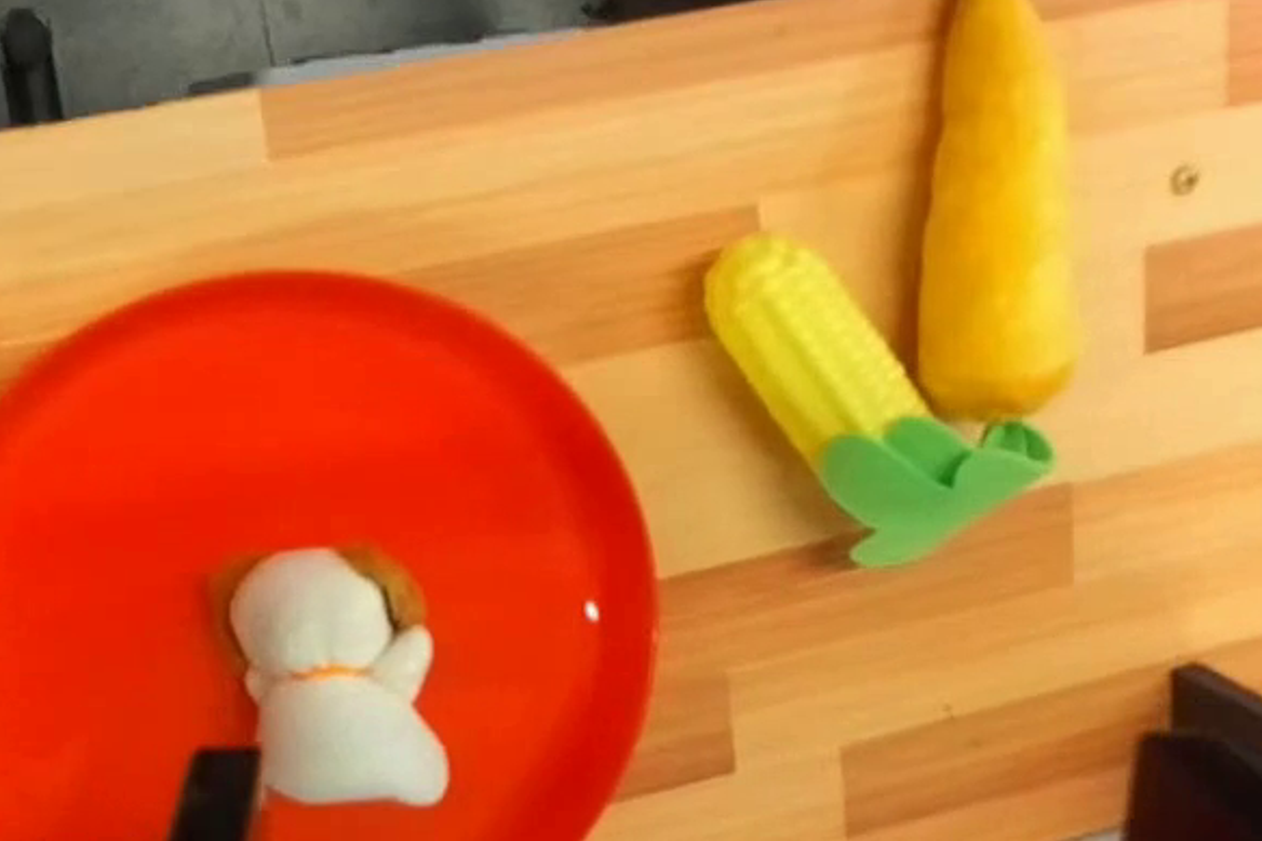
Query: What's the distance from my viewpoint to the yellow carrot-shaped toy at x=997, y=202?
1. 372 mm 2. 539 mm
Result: 1. 372 mm
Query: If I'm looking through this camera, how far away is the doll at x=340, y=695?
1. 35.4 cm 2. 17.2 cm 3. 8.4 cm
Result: 1. 35.4 cm
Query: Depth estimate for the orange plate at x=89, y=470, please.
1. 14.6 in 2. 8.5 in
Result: 1. 14.6 in
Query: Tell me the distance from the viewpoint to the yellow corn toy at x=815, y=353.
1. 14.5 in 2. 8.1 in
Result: 1. 14.5 in
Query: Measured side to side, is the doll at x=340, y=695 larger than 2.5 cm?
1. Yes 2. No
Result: 1. Yes
